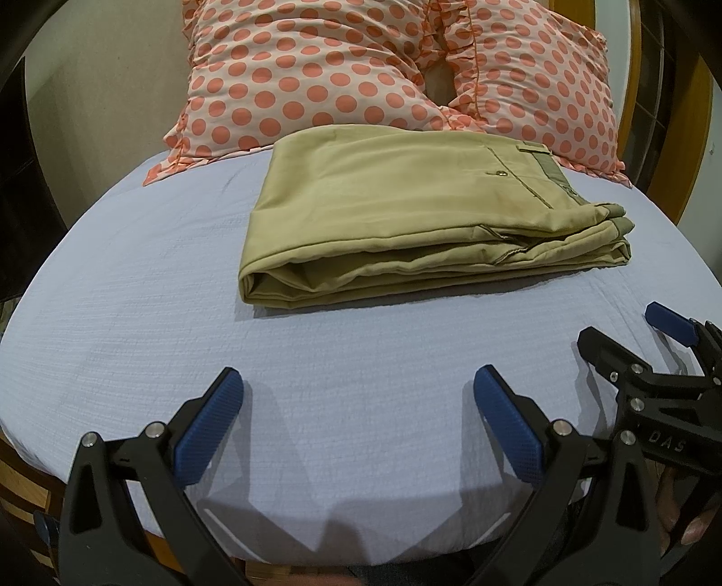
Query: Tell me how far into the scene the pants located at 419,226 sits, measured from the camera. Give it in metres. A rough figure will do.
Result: It's 0.13 metres away.
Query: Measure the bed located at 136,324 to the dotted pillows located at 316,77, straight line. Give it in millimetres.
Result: 365 millimetres
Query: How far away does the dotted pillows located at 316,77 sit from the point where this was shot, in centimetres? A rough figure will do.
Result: It's roughly 29 centimetres from the lens.
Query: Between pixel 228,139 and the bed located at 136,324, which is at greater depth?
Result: Pixel 228,139 is further.
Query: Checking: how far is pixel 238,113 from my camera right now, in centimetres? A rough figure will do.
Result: 29 centimetres or so.
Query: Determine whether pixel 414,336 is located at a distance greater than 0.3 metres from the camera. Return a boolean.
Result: False
